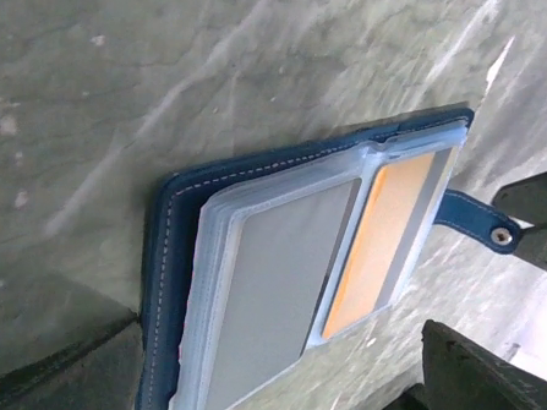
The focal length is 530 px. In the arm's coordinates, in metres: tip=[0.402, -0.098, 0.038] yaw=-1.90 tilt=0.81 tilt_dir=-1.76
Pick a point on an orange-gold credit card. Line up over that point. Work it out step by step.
Orange-gold credit card: at (398, 181)
Where the gripper would land: (238, 298)
Error right in the image ≈ 0.079 m
Error up in the image ≈ 0.001 m
Image right, in the arm's axes = (cos(yaw), sin(yaw)) = (cos(-1.90), sin(-1.90)) = (-0.323, -0.946)
Image up, in the arm's axes = (-sin(yaw), cos(yaw)) = (0.946, -0.323)
Move = error right · image right + error up · image up = 0.079 · (-0.323, -0.946) + 0.001 · (0.946, -0.323) = (-0.025, -0.075) m
New position = tip + move = (0.402, -0.098) + (-0.025, -0.075) = (0.377, -0.173) m
Distance to move = √((-0.025)² + (-0.075)²) = 0.079 m
Already lined up (within 0.02 m)? 0.079 ≥ 0.02, so no
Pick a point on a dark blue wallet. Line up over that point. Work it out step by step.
Dark blue wallet: at (190, 185)
Where the gripper would land: (238, 298)
Error right in the image ≈ -0.005 m
Error up in the image ≈ 0.039 m
Image right, in the arm's axes = (cos(yaw), sin(yaw)) = (cos(-1.90), sin(-1.90)) = (-0.323, -0.946)
Image up, in the arm's axes = (-sin(yaw), cos(yaw)) = (0.946, -0.323)
Move = error right · image right + error up · image up = -0.005 · (-0.323, -0.946) + 0.039 · (0.946, -0.323) = (0.039, -0.008) m
New position = tip + move = (0.402, -0.098) + (0.039, -0.008) = (0.441, -0.106) m
Distance to move = √(0.039² + (-0.008)²) = 0.040 m
Already lined up (within 0.02 m)? 0.040 ≥ 0.02, so no
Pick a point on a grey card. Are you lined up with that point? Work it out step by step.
Grey card: at (290, 236)
Where the gripper would land: (238, 298)
Error right in the image ≈ 0.022 m
Error up in the image ≈ 0.011 m
Image right, in the arm's axes = (cos(yaw), sin(yaw)) = (cos(-1.90), sin(-1.90)) = (-0.323, -0.946)
Image up, in the arm's axes = (-sin(yaw), cos(yaw)) = (0.946, -0.323)
Move = error right · image right + error up · image up = 0.022 · (-0.323, -0.946) + 0.011 · (0.946, -0.323) = (0.003, -0.024) m
New position = tip + move = (0.402, -0.098) + (0.003, -0.024) = (0.405, -0.122) m
Distance to move = √(0.003² + (-0.024)²) = 0.024 m
Lined up (within 0.02 m)? 0.024 ≥ 0.02, so no
